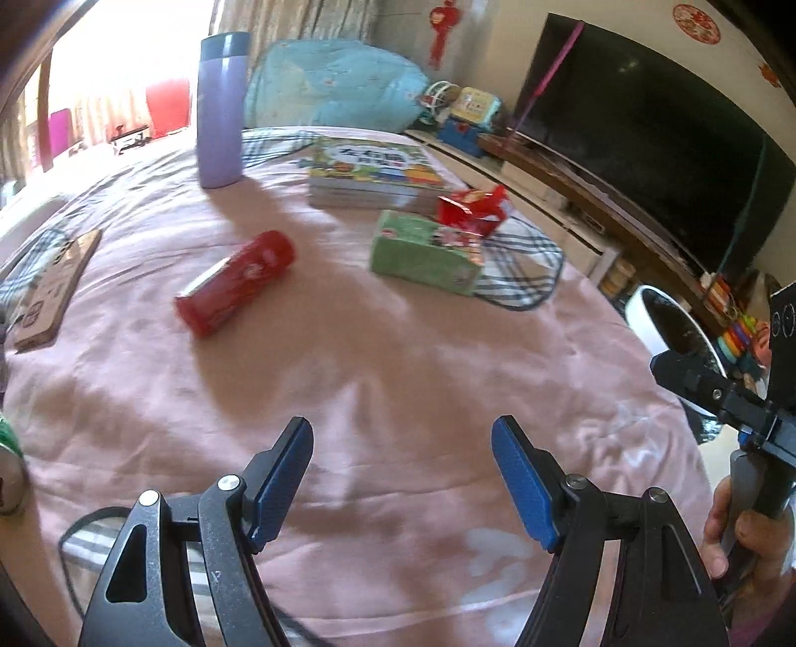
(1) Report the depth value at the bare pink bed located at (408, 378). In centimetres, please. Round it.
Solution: roughly 18 cm
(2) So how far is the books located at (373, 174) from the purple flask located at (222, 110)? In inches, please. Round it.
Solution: roughly 8 in
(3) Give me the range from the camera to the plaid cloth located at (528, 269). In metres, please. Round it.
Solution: roughly 0.29 m
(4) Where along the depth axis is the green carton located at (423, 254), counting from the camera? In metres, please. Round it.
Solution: roughly 0.22 m
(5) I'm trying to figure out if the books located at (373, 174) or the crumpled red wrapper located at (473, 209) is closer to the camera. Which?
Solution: the crumpled red wrapper
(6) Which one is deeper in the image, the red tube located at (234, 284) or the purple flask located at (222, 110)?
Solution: the purple flask
